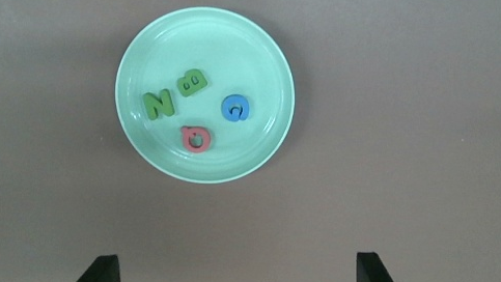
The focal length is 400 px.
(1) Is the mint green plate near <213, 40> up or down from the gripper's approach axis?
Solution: Up.
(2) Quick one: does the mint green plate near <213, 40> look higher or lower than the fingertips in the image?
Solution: Higher.
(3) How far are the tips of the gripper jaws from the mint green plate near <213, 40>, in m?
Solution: Approximately 0.322 m.
